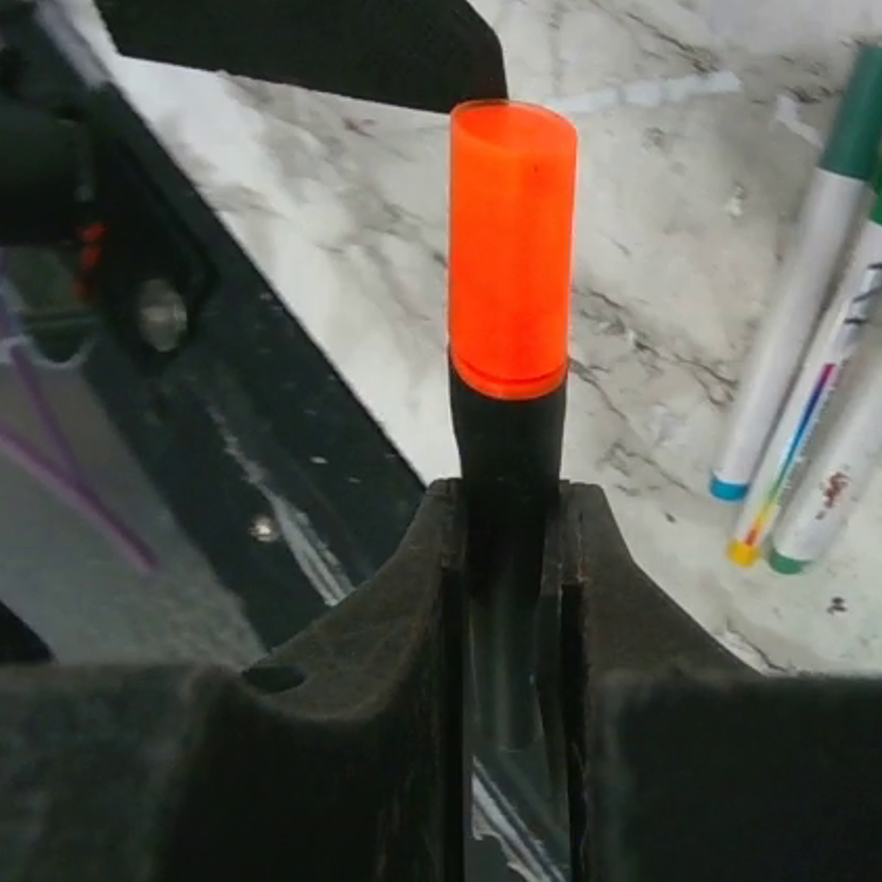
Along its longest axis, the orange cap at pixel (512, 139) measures 1.5 inches.
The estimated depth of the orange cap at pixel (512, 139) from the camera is 4.3 inches.
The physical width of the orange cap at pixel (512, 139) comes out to 0.6 inches.
